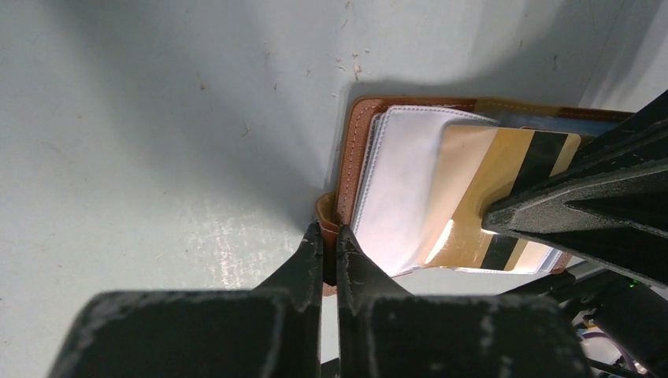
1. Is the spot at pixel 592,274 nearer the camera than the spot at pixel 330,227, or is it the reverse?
It looks like the spot at pixel 330,227 is nearer.
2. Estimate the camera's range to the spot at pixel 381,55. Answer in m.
About 0.117 m from the camera.
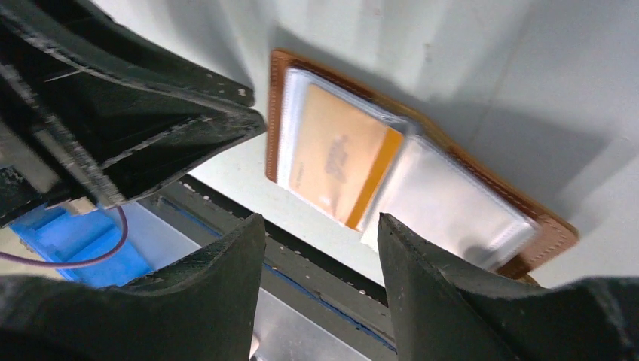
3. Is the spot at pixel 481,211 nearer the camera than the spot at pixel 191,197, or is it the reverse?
It looks like the spot at pixel 481,211 is nearer.
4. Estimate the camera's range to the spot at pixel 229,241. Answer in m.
About 0.106 m from the camera.
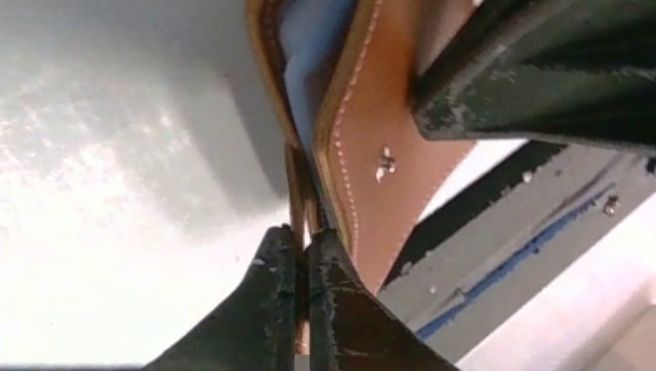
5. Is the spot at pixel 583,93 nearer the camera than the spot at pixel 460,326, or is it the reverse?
It looks like the spot at pixel 583,93 is nearer.
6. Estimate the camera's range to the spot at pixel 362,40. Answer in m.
About 0.146 m from the camera.
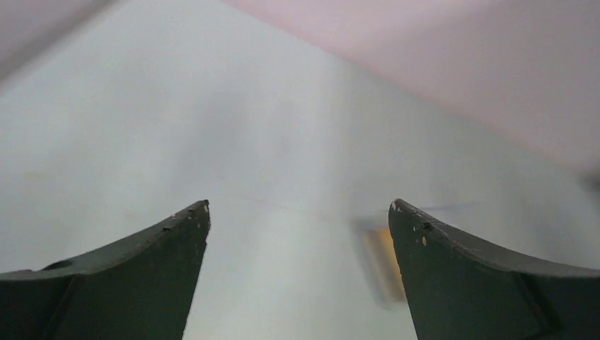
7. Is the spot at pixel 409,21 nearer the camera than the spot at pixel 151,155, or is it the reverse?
It looks like the spot at pixel 151,155 is nearer.
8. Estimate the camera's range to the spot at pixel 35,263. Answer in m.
About 0.236 m from the camera.
